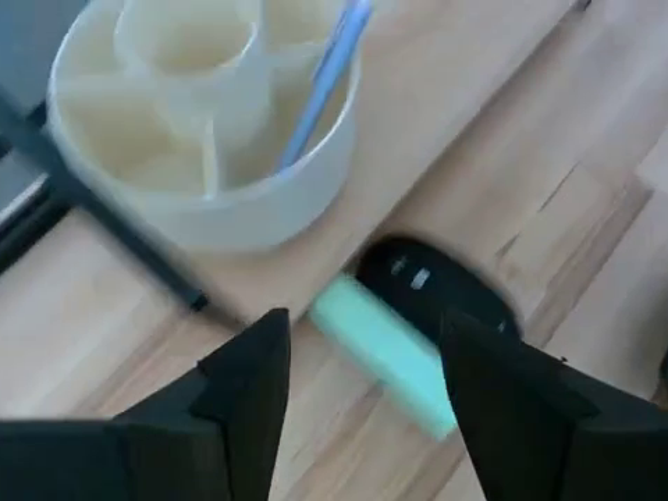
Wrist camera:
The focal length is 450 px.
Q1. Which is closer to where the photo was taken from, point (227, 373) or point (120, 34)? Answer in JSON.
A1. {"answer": "point (227, 373)"}

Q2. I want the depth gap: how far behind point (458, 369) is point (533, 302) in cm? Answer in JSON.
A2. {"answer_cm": 23.8}

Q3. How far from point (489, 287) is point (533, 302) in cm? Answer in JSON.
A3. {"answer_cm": 4.7}

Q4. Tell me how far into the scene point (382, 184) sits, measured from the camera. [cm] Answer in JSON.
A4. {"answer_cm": 31.9}

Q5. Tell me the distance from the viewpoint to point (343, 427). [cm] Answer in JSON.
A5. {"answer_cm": 30.2}

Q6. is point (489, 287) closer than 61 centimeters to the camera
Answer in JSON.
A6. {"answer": true}

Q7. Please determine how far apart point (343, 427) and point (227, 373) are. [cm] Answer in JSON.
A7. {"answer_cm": 25.3}

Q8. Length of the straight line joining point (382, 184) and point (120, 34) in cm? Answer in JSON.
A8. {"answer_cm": 18.1}

